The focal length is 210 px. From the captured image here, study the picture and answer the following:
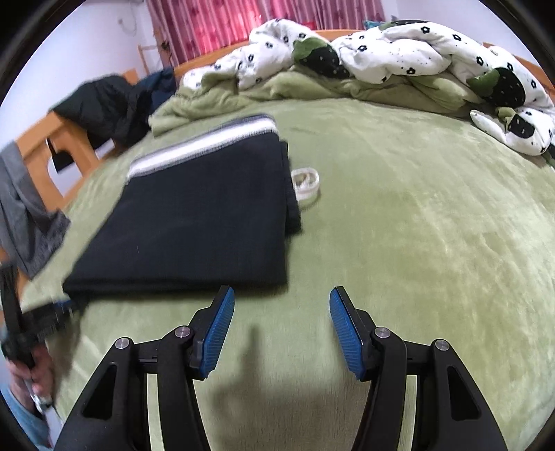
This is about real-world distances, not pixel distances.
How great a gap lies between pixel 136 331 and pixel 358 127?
0.469 m

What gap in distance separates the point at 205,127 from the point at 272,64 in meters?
0.287

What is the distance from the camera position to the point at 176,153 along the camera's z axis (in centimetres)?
28.6

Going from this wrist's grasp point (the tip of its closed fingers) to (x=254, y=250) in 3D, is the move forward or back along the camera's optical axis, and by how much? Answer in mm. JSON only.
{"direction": "forward", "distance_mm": 38}

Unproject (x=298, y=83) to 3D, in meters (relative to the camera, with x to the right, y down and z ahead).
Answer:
(0.050, -0.453, 0.517)

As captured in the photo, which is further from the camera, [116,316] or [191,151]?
[191,151]

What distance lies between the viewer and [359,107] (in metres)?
0.448

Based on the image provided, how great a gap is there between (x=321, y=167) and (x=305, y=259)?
0.152 m

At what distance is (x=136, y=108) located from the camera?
2.117 ft

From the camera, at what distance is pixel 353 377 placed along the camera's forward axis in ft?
0.379

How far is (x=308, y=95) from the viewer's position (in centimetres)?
53.6

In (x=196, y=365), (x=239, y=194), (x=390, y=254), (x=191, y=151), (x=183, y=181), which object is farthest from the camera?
(x=191, y=151)

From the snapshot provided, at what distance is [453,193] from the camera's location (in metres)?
0.205

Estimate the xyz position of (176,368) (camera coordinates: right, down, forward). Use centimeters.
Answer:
(-3.4, 4.3, 5.4)

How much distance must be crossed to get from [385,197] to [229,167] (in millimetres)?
180

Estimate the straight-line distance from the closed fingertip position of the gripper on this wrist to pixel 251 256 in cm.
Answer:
4.9

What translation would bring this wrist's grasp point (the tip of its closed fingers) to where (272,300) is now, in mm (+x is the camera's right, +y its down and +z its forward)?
(-9, 16, 39)

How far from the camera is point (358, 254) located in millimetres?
182

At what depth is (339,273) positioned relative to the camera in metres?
0.174

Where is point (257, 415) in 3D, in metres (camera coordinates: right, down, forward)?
(-0.017, 0.123, 0.108)

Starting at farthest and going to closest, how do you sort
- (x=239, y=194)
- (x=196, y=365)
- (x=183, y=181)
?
1. (x=183, y=181)
2. (x=239, y=194)
3. (x=196, y=365)

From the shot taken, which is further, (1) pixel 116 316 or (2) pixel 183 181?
(2) pixel 183 181

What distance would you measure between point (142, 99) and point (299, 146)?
87.6 cm

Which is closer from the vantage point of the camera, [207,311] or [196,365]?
[196,365]

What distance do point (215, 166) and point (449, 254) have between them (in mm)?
268

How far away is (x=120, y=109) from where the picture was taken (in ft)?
1.918

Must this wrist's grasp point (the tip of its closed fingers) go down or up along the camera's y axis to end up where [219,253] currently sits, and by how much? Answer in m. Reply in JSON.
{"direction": "up", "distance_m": 0.022}
